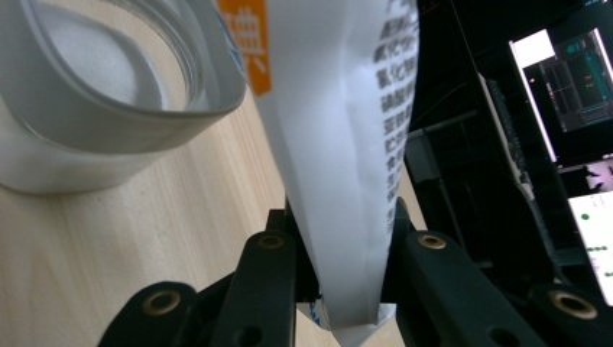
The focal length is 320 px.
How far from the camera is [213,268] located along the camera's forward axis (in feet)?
0.70

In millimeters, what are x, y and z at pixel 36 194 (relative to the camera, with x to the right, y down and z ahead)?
(-131, 10, 151)

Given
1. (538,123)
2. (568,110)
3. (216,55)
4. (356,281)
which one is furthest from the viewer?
(568,110)

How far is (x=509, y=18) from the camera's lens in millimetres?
1564

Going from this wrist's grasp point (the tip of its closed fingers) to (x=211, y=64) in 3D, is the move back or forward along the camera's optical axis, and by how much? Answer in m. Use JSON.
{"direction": "forward", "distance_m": 0.030}

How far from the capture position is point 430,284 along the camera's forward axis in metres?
0.06

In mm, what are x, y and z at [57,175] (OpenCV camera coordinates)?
(-110, 1, 138)

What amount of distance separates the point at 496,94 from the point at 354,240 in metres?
1.48

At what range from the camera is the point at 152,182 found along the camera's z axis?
19.8 cm

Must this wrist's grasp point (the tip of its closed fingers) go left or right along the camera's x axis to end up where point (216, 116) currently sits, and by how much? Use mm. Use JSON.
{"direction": "left", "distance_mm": 42}

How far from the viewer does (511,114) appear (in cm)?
141.6

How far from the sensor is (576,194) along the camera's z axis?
1.68 m

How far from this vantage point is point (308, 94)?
0.151 ft

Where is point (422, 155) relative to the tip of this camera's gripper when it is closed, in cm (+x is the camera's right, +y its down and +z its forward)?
(58.4, -9.6, 148.0)

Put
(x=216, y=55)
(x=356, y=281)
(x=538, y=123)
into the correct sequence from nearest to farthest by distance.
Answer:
1. (x=356, y=281)
2. (x=216, y=55)
3. (x=538, y=123)

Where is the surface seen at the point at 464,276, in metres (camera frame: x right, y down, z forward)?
(0.032, 0.021, 0.063)

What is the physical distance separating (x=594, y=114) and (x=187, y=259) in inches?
80.21

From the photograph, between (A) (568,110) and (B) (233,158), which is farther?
(A) (568,110)

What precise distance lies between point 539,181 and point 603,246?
0.59m

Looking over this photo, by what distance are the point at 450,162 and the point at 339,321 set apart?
1.65 meters

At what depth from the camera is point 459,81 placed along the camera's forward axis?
1545mm

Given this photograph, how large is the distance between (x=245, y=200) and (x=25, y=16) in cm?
18.6

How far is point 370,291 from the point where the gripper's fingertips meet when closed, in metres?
0.04

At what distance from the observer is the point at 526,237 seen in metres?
1.09

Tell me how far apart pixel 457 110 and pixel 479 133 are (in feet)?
0.52
